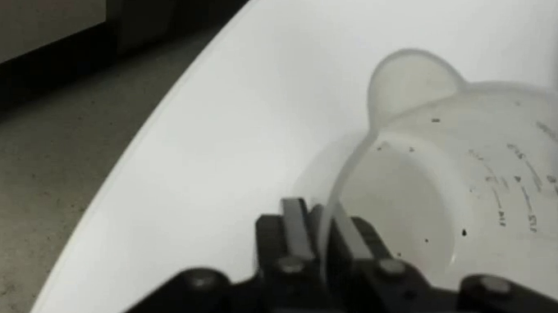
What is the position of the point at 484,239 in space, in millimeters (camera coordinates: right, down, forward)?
(64, 27, 200)

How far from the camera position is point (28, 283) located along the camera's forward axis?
883 millimetres

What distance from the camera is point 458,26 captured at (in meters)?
0.253

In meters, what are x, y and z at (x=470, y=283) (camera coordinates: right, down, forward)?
(0.040, 0.027, 0.134)

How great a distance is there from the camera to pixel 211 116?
21.9 centimetres

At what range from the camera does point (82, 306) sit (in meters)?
0.195

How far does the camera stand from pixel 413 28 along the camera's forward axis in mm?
248

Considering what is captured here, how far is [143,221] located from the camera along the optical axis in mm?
206

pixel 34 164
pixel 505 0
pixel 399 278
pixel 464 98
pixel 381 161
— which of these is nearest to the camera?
pixel 399 278

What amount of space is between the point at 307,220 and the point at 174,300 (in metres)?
0.061

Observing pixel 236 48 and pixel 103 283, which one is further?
pixel 236 48

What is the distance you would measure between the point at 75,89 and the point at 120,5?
27.3 centimetres

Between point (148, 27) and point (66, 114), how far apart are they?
218mm

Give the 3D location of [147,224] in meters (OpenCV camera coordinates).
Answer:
(-0.046, 0.024, 0.206)

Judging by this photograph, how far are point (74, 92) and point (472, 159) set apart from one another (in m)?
0.850

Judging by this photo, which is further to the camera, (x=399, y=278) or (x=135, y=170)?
(x=135, y=170)

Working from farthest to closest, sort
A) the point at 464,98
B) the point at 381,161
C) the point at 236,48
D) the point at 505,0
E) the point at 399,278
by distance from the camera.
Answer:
the point at 505,0
the point at 236,48
the point at 381,161
the point at 464,98
the point at 399,278

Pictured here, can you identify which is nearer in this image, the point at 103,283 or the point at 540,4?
the point at 103,283

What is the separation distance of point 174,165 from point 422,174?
0.274 ft

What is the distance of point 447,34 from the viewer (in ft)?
0.825

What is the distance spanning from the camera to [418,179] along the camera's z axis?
203mm

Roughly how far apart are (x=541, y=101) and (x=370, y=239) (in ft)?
0.210

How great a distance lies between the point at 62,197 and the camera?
3.008 feet
